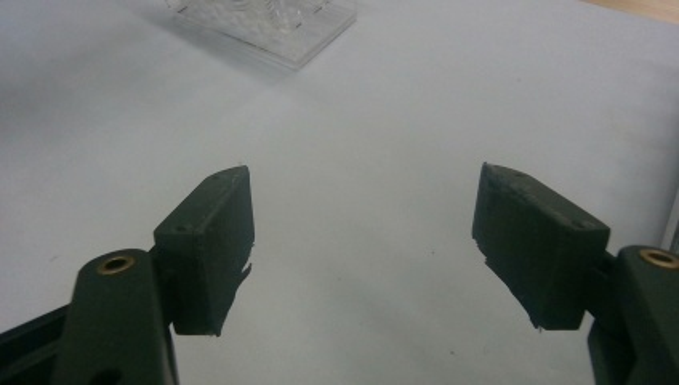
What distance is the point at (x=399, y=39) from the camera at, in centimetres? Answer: Estimated at 28 cm.
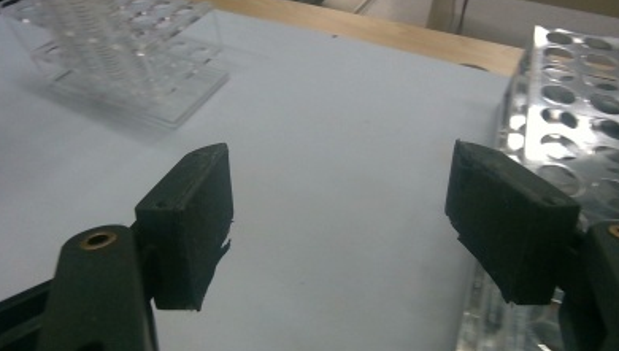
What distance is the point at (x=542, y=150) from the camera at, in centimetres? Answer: Estimated at 17 cm.
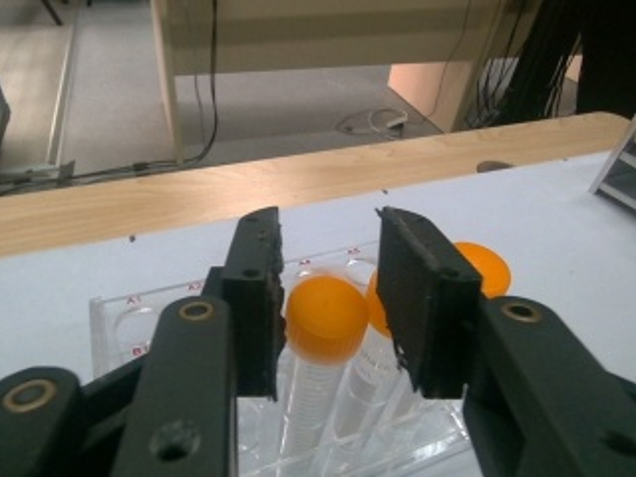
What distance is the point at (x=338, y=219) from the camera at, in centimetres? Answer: Estimated at 33 cm.
